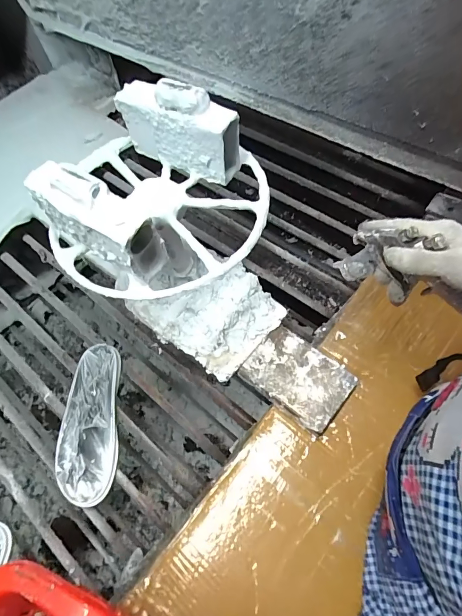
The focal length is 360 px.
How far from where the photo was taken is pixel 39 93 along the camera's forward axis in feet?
3.216

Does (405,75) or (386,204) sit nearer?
(405,75)

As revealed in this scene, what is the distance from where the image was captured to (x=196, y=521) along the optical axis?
52.6 centimetres

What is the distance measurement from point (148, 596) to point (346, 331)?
0.488 meters

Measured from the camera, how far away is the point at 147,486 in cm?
113.1

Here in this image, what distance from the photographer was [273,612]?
0.470m

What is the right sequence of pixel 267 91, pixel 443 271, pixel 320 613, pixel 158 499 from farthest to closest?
pixel 158 499
pixel 267 91
pixel 320 613
pixel 443 271

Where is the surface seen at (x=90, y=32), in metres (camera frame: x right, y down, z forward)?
(-0.365, -0.715, 0.933)

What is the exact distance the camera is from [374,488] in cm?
51.5

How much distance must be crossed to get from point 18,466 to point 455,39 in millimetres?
1418

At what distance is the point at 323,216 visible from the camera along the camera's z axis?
79.8 centimetres

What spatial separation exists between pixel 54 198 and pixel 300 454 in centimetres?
47.5

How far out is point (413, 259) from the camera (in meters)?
0.383

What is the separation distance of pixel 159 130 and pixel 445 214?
1.891 feet

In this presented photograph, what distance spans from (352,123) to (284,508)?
63.7 centimetres

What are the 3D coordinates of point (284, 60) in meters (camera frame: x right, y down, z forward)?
(0.093, -0.432, 0.629)

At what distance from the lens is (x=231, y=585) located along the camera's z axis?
0.481 meters

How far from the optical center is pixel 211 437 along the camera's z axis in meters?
1.151

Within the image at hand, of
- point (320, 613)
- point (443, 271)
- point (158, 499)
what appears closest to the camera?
point (443, 271)

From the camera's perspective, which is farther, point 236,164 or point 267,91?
point 267,91

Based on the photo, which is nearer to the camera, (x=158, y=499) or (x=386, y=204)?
(x=386, y=204)

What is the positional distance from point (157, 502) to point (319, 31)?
1.209m

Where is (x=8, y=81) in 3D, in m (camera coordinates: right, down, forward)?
(-0.877, -0.894, 1.421)
